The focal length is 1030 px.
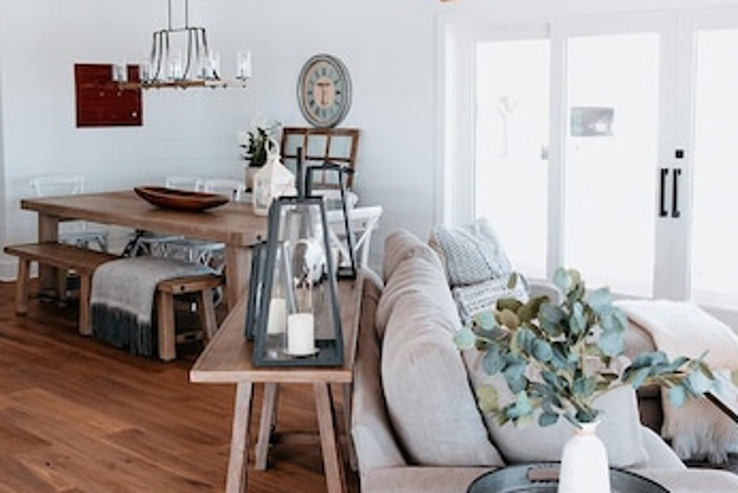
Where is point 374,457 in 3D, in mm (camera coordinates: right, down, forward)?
(12, 511, 2525)

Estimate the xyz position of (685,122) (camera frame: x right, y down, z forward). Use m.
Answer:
(1.85, -0.72, 6.02)

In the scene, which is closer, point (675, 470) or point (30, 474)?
point (675, 470)

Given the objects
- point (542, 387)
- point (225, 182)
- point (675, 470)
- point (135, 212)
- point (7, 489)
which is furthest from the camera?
point (225, 182)

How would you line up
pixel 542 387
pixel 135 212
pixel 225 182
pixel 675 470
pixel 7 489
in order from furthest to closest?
pixel 225 182
pixel 135 212
pixel 7 489
pixel 675 470
pixel 542 387

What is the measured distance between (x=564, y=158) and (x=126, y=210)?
2814 mm

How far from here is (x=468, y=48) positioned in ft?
23.6

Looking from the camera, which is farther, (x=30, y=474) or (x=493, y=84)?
(x=493, y=84)

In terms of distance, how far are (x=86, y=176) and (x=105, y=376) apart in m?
3.54

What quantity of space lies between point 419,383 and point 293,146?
6.07 meters

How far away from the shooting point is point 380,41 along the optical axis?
300 inches

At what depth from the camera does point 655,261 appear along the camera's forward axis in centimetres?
627

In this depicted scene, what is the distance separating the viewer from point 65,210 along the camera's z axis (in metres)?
6.66

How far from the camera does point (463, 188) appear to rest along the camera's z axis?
7.35 m

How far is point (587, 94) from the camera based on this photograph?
6.51 metres

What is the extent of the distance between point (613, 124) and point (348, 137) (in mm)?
2248

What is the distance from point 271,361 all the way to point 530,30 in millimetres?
4643

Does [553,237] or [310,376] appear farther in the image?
[553,237]

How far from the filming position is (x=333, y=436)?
9.80ft

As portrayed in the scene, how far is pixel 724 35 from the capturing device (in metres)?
5.83

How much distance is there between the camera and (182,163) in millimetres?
9233

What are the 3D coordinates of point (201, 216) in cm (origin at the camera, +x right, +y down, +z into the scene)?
(-100, -18, 611)

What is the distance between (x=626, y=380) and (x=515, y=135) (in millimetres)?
5164
